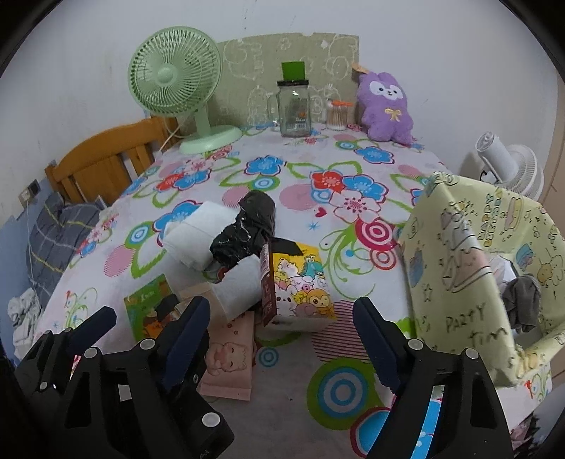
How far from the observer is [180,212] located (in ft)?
0.96

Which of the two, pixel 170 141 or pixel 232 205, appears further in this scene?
pixel 170 141

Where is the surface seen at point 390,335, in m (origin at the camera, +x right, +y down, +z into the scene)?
(0.045, 0.038, 0.075)

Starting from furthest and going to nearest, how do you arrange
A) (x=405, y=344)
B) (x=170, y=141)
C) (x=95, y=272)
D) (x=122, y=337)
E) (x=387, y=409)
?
(x=170, y=141)
(x=95, y=272)
(x=122, y=337)
(x=387, y=409)
(x=405, y=344)

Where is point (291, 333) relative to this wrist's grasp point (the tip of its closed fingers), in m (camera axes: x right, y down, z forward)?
(0.007, 0.037, 0.034)

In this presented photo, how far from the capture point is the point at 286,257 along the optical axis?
0.17 m

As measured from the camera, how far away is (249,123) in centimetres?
57.7

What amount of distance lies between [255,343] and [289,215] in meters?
0.16

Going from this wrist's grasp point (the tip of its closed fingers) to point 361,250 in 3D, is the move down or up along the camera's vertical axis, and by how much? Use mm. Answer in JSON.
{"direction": "up", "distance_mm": 28}

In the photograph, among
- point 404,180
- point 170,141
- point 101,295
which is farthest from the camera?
point 170,141

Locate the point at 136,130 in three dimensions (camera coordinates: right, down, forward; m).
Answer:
(-0.485, -0.376, 0.540)

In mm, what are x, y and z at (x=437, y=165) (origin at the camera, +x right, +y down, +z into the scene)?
(337, -166, 357)

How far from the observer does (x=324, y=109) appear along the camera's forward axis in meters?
0.53

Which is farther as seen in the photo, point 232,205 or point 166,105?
point 166,105

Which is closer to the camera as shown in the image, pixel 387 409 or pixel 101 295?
pixel 387 409

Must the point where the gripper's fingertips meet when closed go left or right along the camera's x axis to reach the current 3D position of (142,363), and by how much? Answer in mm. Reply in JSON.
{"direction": "left", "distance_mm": 50}

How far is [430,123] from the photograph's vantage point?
0.49 m

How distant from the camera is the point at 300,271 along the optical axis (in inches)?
6.49

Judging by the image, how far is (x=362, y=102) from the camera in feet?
1.42

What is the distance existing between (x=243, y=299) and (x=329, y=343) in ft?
0.25

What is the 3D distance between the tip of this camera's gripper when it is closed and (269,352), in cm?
5.5

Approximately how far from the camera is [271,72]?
461 millimetres

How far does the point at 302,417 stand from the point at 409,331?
11.0 centimetres

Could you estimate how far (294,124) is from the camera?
0.44 metres

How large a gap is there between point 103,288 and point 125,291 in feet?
0.15

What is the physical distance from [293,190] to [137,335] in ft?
0.85

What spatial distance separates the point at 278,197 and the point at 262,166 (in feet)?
0.35
